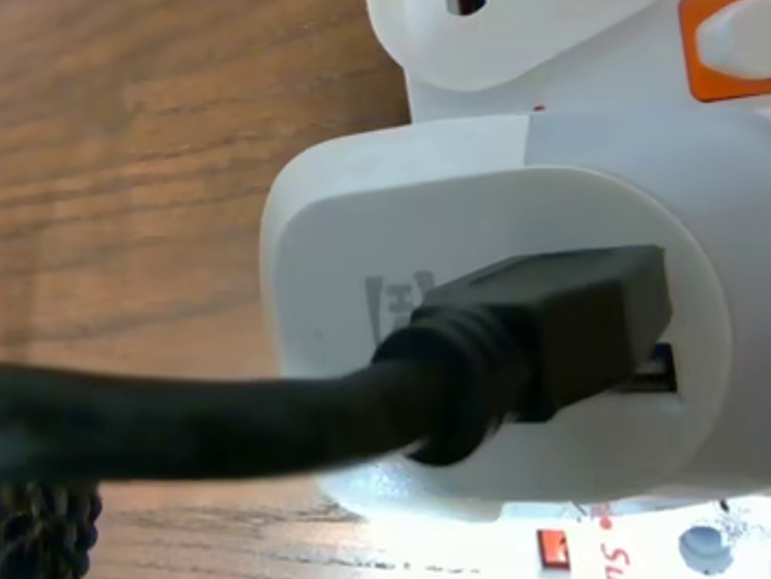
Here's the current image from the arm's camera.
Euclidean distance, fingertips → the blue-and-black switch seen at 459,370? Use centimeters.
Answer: Blue-and-black switch not visible.
